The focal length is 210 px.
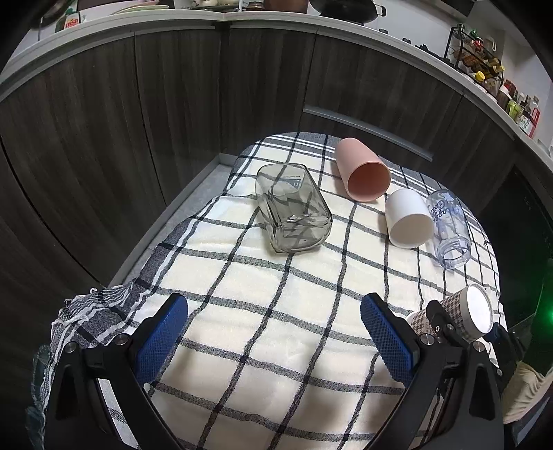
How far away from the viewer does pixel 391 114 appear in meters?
0.627

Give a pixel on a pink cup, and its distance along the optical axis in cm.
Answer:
(363, 172), 30.7 cm

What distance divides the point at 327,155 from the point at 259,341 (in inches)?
13.70

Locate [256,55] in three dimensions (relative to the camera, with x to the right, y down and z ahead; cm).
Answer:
(-6.7, -69.7, 60.9)

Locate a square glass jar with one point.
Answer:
(294, 207)

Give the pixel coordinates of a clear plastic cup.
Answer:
(449, 228)

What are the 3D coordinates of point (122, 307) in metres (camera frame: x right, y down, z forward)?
(-0.157, 0.074, 0.169)

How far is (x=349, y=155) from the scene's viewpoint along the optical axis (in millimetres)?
293

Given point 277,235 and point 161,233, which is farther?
point 161,233

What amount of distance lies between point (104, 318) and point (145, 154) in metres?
0.572

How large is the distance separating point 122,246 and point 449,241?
0.827 m

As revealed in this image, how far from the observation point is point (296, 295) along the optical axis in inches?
8.11

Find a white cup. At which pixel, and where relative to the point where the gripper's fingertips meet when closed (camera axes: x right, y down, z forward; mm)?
[408, 217], offset (165, -56, 93)

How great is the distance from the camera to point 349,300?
20.8 centimetres

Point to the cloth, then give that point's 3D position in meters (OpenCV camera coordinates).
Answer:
(241,294), at (-0.031, 0.058, 0.199)

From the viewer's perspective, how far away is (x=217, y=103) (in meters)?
0.807

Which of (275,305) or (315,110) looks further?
(315,110)

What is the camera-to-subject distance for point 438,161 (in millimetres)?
664

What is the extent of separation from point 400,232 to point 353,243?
69mm

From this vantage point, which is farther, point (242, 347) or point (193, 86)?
point (193, 86)

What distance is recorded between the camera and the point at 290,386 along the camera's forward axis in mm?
148

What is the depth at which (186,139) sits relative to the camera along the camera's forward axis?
724mm
